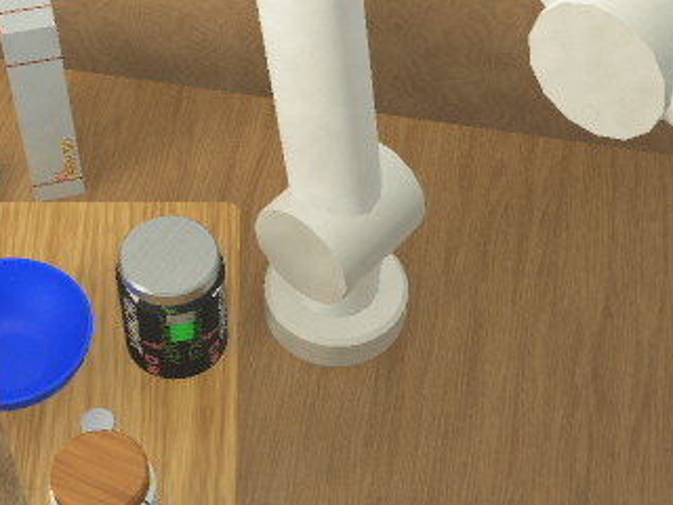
Q: What distance is the box seen at <34, 68> from the camera at? [centimeters]
A: 100.9
Q: Please report the distance between the lens and the jar seen at <173, 297>. [centimeters]
A: 94.1
Q: How far from the camera would you say the bowl seen at <26, 327> is? [centimeters]
A: 104.2
Q: Check: the spot at <17, 411> nearer than 60cm to camera? True or false?
A: False
Q: please estimate depth for the spot at <22, 74>
[centimeters]
A: 101.0
Q: Tell me the distance from the viewpoint to the spot at <257, 360>. [centimeters]
A: 103.9
Q: Work out how far the spot at <160, 449> is from the camera's viewpoint. [centimeters]
A: 98.9
